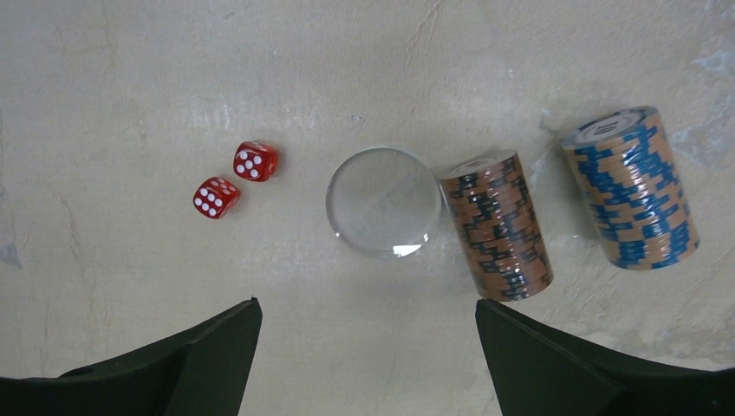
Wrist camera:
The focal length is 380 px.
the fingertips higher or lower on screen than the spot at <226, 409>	higher
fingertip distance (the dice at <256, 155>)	101 millimetres
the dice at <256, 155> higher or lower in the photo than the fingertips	higher
